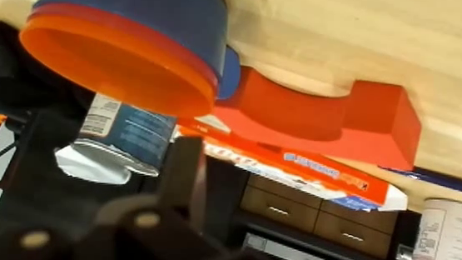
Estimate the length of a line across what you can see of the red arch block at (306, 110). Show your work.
Real size ≈ 13.6 cm
Edges: (231, 96), (420, 131)
Size in pixels = √((420 - 231)² + (131 - 96)²) = 192 px
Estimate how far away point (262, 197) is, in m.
2.87
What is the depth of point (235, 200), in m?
2.73
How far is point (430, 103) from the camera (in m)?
0.40
